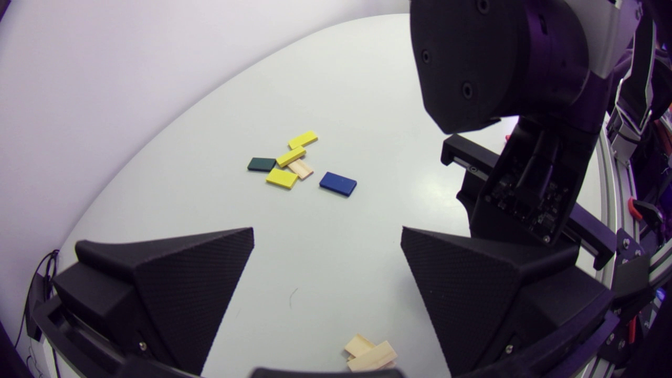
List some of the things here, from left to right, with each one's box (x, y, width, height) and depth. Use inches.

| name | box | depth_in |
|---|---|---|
| dark green block | [247, 158, 29, 14] | 13.3 |
| yellow block | [266, 169, 32, 20] | 12.2 |
| yellow block | [276, 146, 30, 21] | 13.2 |
| light wooden block | [287, 159, 26, 21] | 12.6 |
| yellow block | [288, 131, 30, 18] | 13.9 |
| blue block | [319, 172, 38, 24] | 11.2 |
| light wooden block | [344, 333, 31, 25] | 6.5 |
| light wooden block | [347, 341, 50, 31] | 6.0 |

